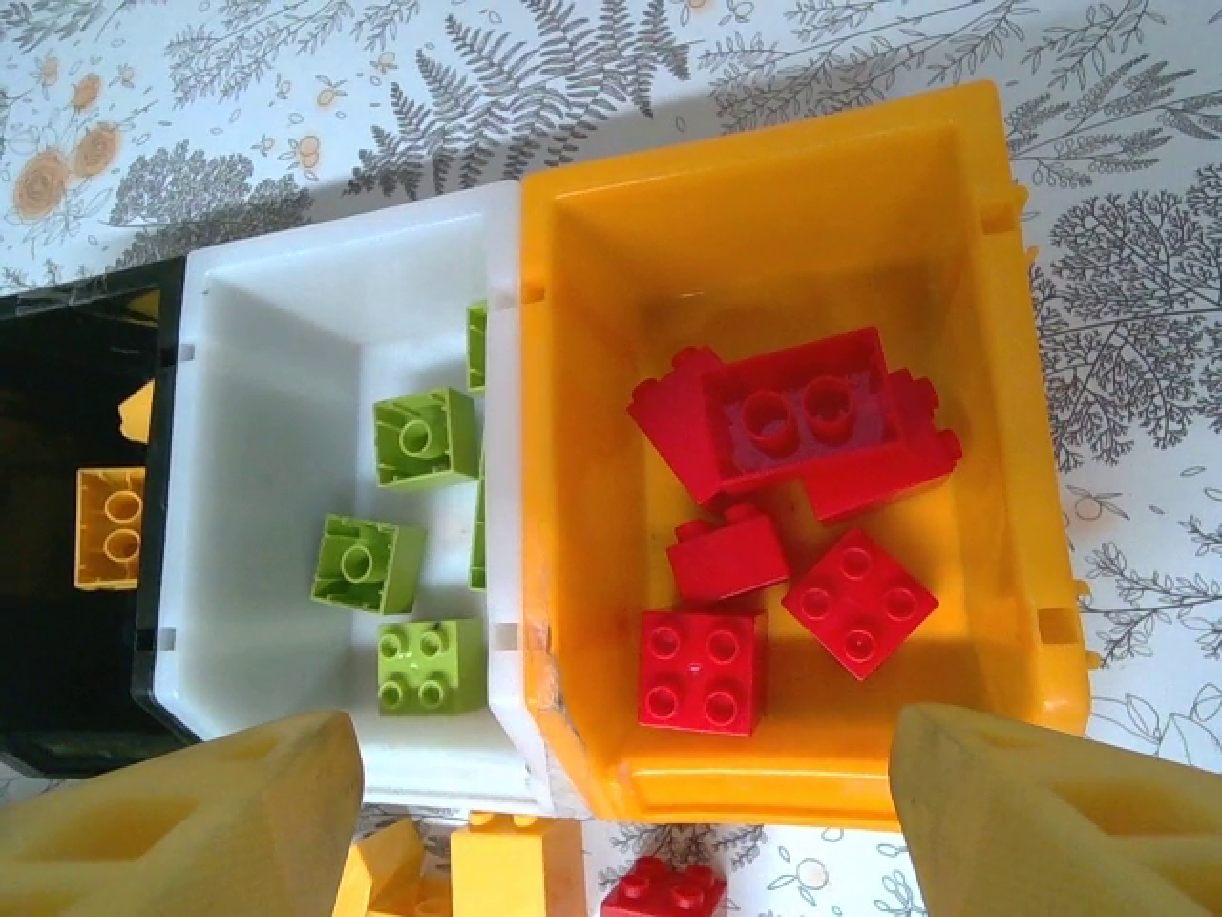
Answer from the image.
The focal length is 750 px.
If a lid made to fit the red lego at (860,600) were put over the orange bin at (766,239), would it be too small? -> Yes
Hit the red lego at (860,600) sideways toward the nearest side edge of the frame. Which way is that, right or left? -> Right
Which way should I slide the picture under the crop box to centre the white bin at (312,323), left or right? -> Right
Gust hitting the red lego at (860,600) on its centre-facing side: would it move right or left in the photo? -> Right
